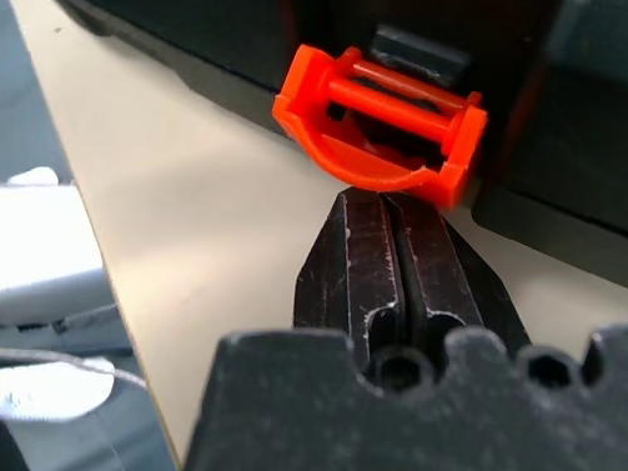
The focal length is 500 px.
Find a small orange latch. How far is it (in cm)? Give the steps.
Location: (321, 81)
Endpoints: (283, 90), (471, 159)
Size in pixels = √((471 − 283)² + (159 − 90)²) = 200 px
Actual size ≈ 2.7 cm
Distance from the camera = focal length × actual size ÷ size in pixels = 500 × 2.7 ÷ 200 = 6.8 cm
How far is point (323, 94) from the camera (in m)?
0.072
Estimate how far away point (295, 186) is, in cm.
11.9
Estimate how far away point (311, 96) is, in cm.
7.1
